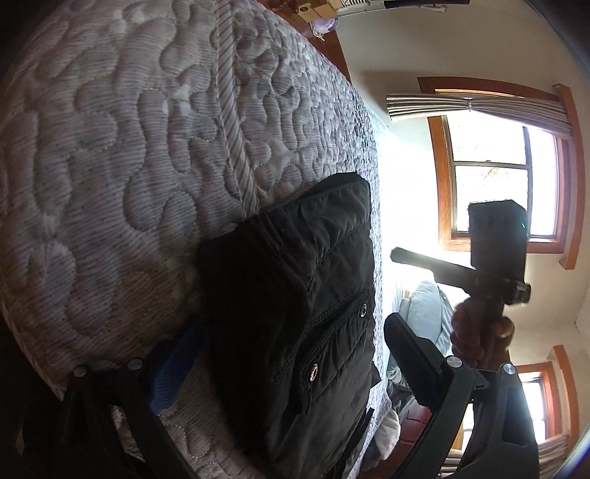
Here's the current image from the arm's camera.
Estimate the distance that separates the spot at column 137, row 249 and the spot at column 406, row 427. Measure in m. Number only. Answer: 1.936
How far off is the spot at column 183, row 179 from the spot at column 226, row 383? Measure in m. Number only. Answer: 0.106
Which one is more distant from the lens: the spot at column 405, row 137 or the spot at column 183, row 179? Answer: spot at column 405, row 137
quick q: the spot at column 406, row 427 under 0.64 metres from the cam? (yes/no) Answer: No.
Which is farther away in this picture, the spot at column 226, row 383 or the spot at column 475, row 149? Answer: spot at column 475, row 149
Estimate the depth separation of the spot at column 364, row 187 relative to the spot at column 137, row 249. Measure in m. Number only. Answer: 0.101
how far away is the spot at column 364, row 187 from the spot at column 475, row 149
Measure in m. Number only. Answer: 2.271
